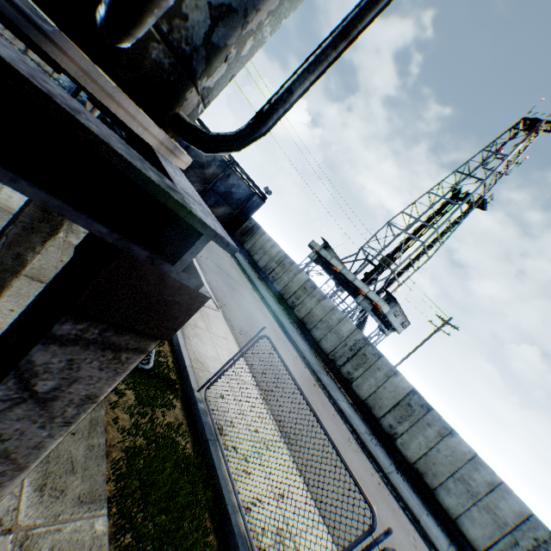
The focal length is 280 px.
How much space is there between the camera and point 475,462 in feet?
42.5

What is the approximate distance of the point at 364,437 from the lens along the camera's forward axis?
1362 cm

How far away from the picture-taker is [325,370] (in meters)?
18.2

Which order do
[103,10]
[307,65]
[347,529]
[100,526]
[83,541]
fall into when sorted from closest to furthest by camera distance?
[103,10]
[307,65]
[83,541]
[100,526]
[347,529]

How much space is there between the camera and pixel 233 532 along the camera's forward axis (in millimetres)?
4453

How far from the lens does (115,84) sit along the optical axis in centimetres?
111

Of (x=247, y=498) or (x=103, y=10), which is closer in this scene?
(x=103, y=10)

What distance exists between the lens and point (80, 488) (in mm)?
3316

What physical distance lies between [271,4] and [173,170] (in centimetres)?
93

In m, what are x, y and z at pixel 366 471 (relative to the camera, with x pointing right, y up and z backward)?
(3.67, -7.90, -11.12)

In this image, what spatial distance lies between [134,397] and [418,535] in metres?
12.1

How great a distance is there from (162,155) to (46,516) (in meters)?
3.98

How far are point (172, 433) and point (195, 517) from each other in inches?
52.1

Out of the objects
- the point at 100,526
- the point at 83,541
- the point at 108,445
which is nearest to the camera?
the point at 83,541

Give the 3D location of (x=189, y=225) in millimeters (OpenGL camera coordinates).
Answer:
(-265, 156, -852)

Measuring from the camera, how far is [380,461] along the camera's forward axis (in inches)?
502

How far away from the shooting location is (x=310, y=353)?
18.5 m

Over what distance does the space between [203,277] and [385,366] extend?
12.2 metres

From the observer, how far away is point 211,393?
6746 millimetres

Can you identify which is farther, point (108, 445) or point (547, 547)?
point (547, 547)

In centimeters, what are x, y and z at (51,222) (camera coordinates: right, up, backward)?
(-200, 47, -246)

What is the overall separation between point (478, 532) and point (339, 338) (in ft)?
35.6

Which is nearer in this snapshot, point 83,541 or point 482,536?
point 83,541
